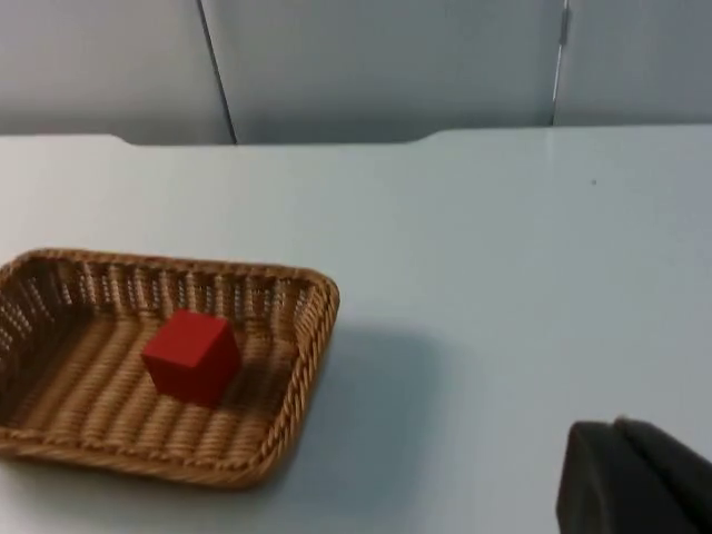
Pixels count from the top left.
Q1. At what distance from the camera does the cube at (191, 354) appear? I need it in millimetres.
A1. 504 mm

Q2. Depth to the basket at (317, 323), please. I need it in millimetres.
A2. 501 mm

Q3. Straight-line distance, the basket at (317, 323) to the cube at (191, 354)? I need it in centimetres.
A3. 9.6 cm

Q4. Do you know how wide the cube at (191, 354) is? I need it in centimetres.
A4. 7.3 cm

